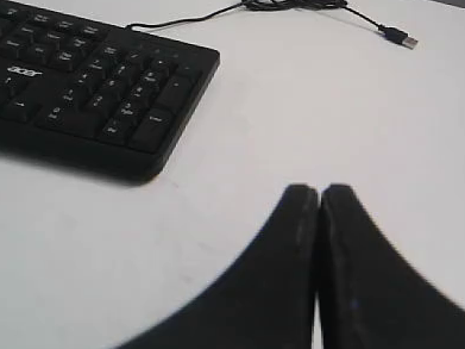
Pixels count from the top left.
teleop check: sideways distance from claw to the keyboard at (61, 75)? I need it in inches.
Left by 6.5 inches.
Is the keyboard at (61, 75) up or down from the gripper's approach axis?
Down.
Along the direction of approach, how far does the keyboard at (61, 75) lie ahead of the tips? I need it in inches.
10.8 inches.
